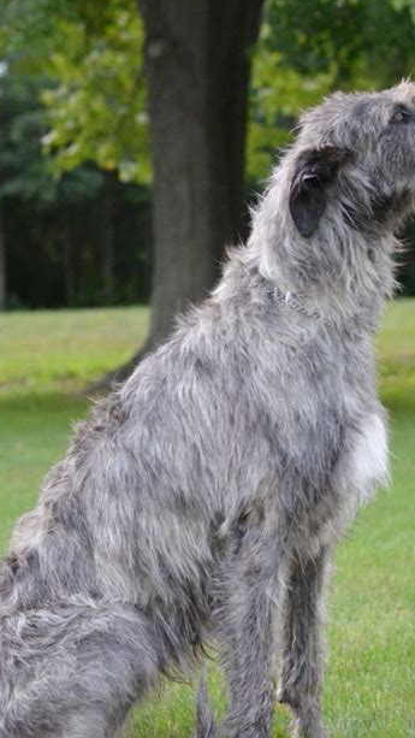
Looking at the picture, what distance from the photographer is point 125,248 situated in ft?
172

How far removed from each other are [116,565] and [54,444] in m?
10.0

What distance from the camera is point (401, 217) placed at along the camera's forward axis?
541 cm

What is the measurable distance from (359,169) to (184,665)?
2.16m

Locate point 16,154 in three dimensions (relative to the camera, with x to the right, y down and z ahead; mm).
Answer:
(-7106, -7957, 48390)

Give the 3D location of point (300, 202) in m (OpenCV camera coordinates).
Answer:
(0.37, -0.66, 5.18)

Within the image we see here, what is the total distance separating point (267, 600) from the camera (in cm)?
516

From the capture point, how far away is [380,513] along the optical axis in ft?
36.4

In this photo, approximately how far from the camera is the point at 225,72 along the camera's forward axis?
1851 centimetres

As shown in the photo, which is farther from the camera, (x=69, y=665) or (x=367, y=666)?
(x=367, y=666)

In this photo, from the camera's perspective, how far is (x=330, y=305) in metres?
5.22

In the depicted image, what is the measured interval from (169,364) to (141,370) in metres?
0.17

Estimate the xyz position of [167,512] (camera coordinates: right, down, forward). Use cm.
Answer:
(-16, 57, 521)

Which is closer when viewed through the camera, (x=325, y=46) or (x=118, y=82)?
(x=325, y=46)

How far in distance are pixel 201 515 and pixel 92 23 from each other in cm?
1584

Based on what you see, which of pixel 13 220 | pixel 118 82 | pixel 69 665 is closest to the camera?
pixel 69 665

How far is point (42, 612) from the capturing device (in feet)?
16.8

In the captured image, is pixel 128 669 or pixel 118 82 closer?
pixel 128 669

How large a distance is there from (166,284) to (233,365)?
13.0m

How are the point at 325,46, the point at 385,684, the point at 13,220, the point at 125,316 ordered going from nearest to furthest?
the point at 385,684
the point at 325,46
the point at 125,316
the point at 13,220

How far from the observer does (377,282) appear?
17.5 ft

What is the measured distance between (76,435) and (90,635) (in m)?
0.93

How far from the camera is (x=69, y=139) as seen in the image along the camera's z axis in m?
24.1
